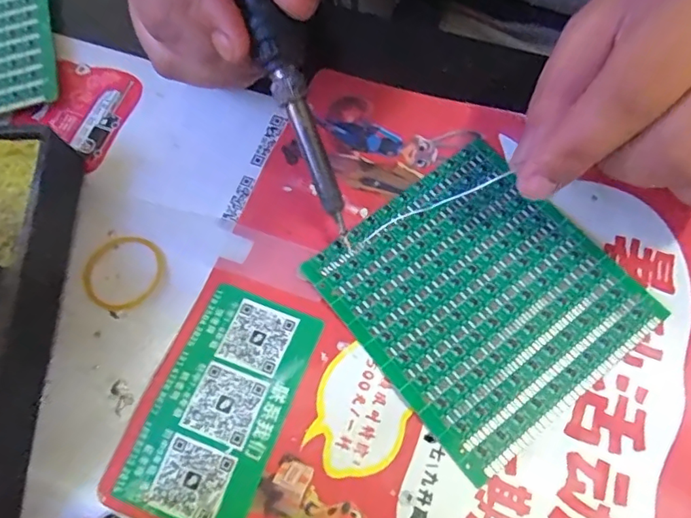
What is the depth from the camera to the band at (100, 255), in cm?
20.7
